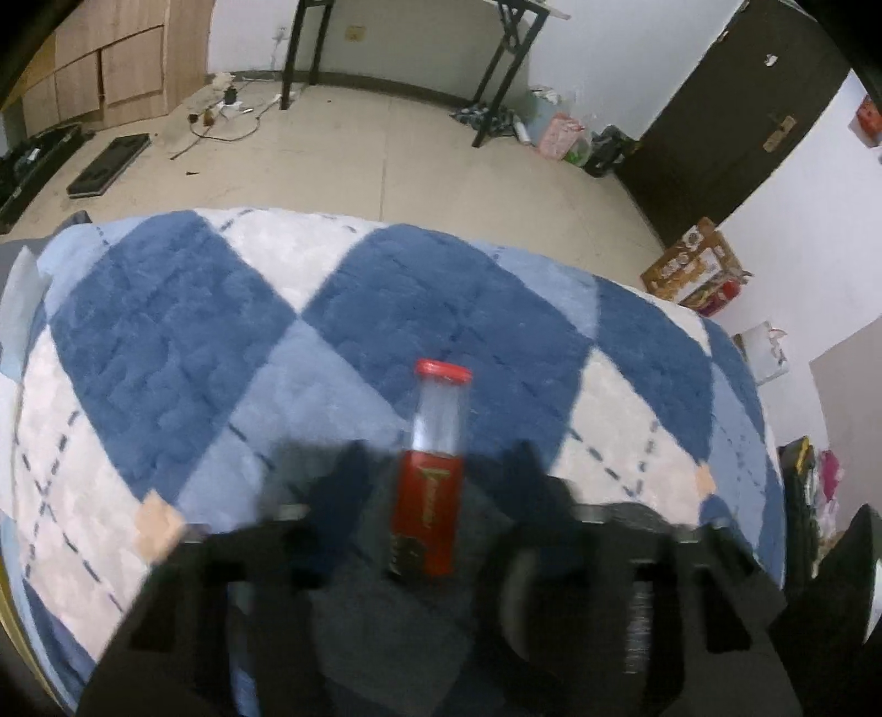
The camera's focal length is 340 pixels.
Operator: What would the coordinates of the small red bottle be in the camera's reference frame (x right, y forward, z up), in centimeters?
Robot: (-0.2, 11.1, -3.9)
